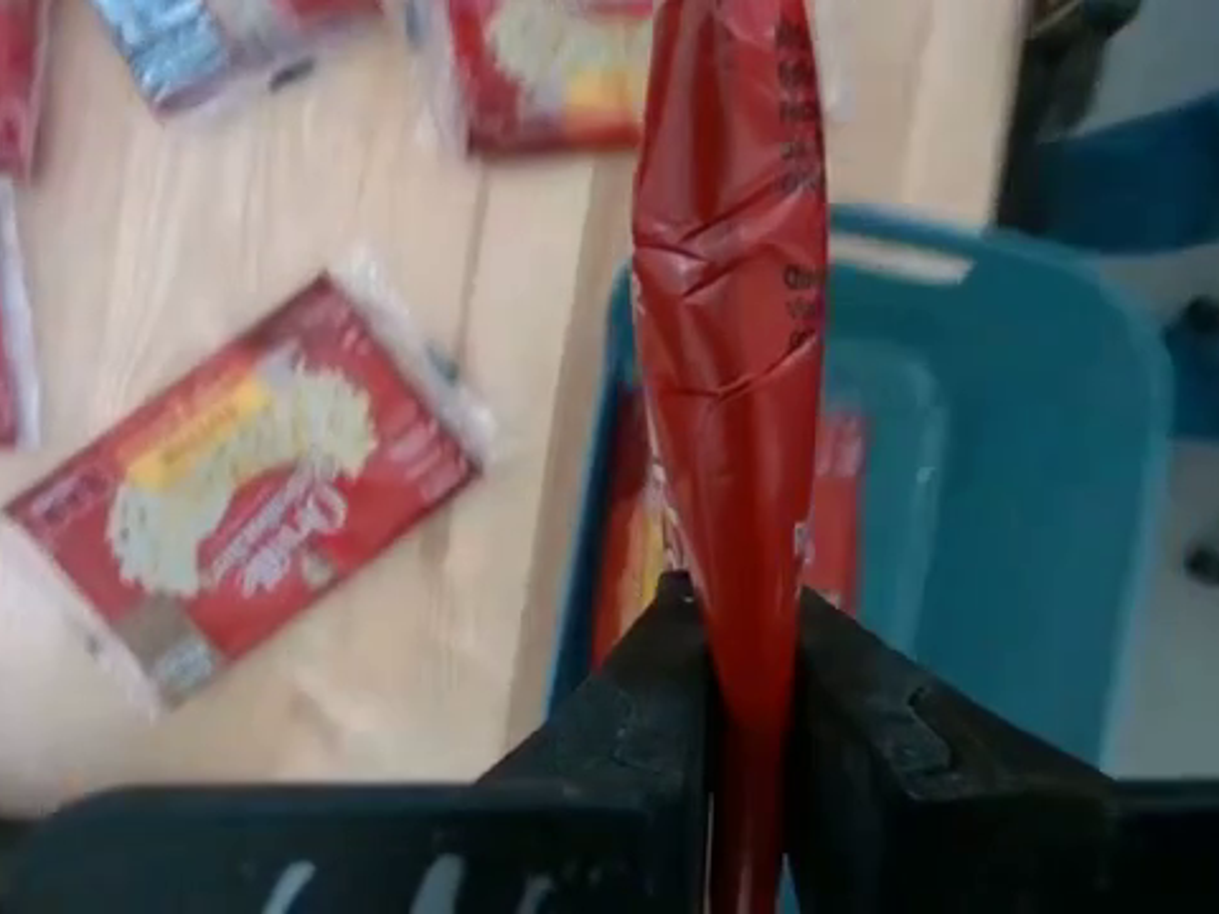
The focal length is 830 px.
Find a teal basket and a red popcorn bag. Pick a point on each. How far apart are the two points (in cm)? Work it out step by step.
Teal basket: pixel (999, 371), depth ≈ 33.3 cm
Red popcorn bag: pixel (222, 509), depth ≈ 32.8 cm
Offset across the image ≈ 31.8 cm
Depth offset = 33.3 − 32.8 = 0.5 cm
Straight-line distance = √(offset across the image² + depth offset²) = √(31.8² + 0.5²) = 31.8 cm
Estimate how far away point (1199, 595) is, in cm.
133.8
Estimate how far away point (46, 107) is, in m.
0.325
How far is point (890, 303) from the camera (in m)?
0.321
